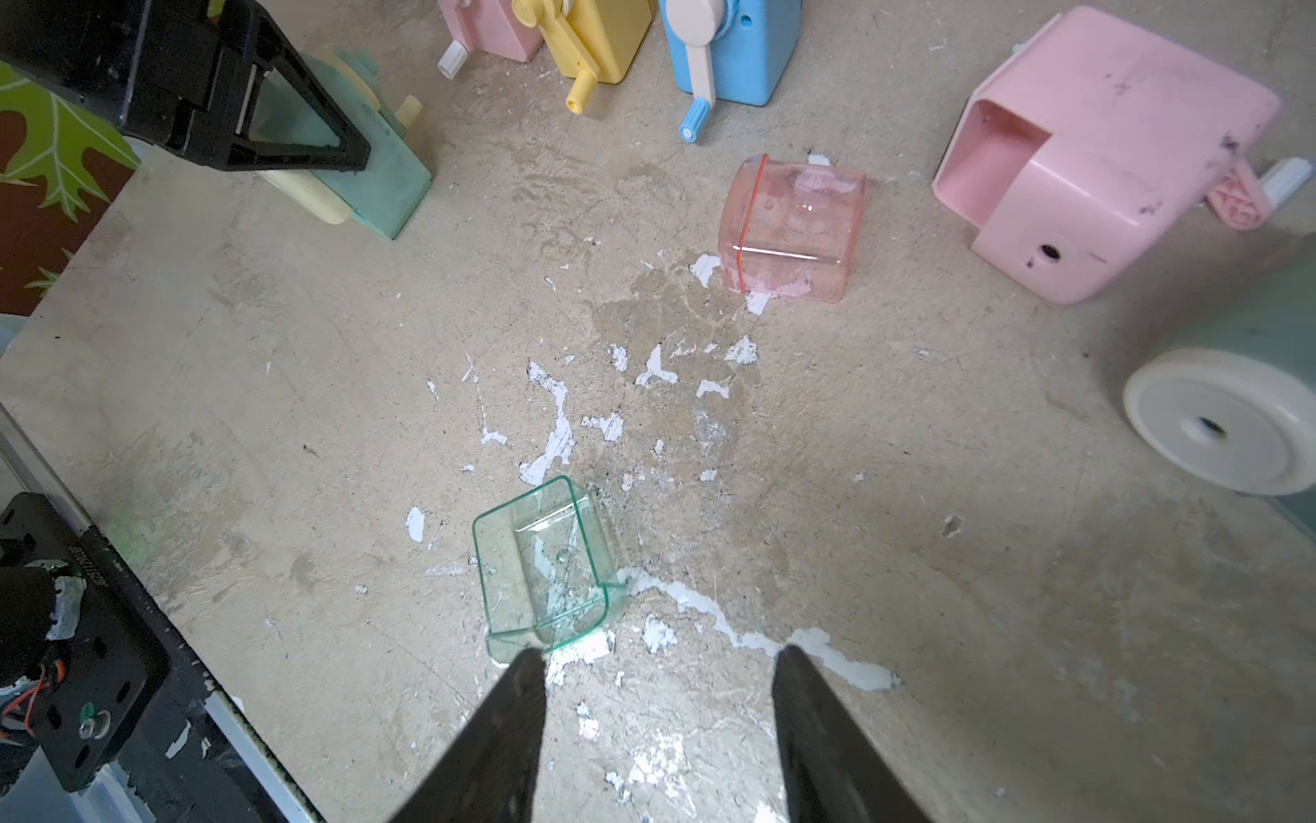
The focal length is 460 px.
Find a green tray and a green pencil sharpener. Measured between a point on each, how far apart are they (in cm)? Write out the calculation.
Green tray: at (545, 562), depth ~ 22.5 cm
Green pencil sharpener: at (385, 193), depth ~ 28.5 cm
Gap across the image ~ 22.4 cm
Depth gap = 28.5 - 22.5 = 6.0 cm
Distance = sqrt(gap across the image**2 + depth gap**2) = sqrt(22.4**2 + 6.0**2) = 23.2 cm
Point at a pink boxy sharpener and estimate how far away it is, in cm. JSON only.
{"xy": [1110, 156], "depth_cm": 15.3}
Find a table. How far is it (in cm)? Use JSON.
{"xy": [927, 570], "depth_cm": 18.4}
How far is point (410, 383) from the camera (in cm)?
27.4
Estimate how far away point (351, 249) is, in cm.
31.6
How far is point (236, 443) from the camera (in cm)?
29.8
